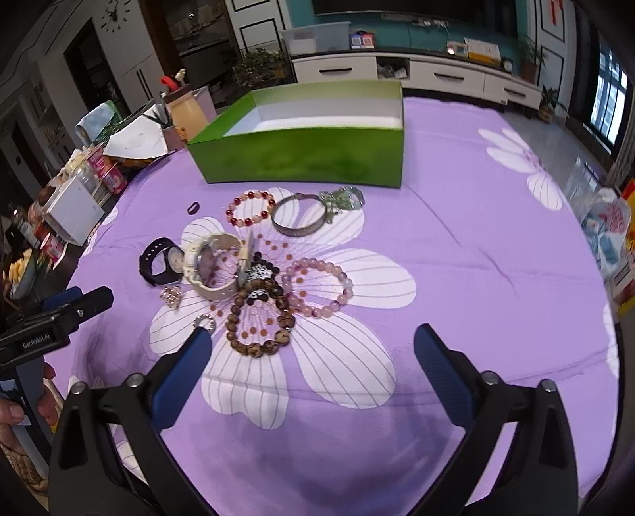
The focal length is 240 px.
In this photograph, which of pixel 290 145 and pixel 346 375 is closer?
pixel 346 375

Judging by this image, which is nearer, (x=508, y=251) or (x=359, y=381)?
(x=359, y=381)

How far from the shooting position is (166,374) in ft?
0.22

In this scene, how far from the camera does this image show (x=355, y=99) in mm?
354

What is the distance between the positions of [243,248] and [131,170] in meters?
0.52

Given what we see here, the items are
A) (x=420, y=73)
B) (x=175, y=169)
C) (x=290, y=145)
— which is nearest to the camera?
(x=290, y=145)

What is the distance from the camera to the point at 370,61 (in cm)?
127.2

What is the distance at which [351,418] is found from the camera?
13.9cm

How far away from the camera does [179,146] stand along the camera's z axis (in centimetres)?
45.3

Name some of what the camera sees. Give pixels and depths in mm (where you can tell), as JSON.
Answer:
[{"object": "glassy greenish ornament", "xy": [343, 198], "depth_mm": 247}, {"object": "purple cloth", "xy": [476, 246], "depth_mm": 197}, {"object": "small sparkly ring", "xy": [204, 322]}, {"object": "open green box", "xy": [301, 158], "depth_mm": 259}]

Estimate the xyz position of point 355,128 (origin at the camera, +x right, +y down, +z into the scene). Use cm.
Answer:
(3.9, -12.5, 20.9)

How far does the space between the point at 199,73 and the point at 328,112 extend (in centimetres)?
322.5

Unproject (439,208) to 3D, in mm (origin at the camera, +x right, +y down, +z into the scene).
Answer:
(133, -53, 231)

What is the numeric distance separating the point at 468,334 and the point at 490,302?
37mm

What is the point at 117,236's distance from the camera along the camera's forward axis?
31.5 cm

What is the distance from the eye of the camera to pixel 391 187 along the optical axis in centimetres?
25.8

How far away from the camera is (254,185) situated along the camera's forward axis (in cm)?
30.6

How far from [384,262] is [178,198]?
1.030 ft
